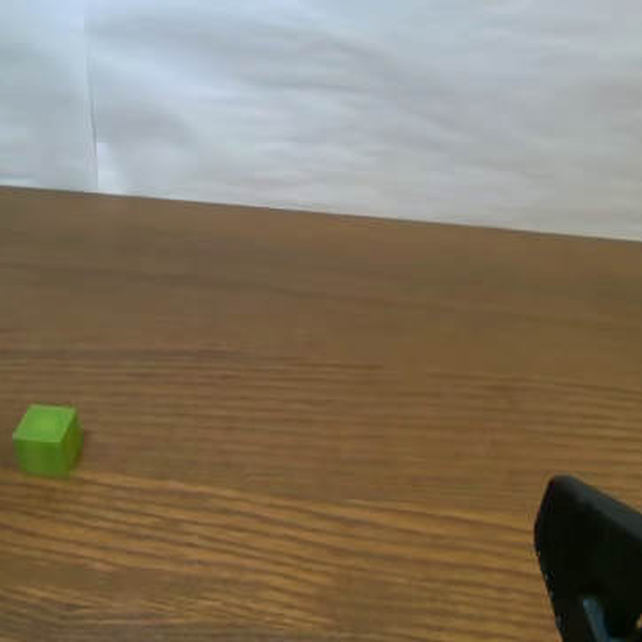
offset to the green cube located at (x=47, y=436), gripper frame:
left by 11.3 cm, down by 12.4 cm and forward by 17.0 cm
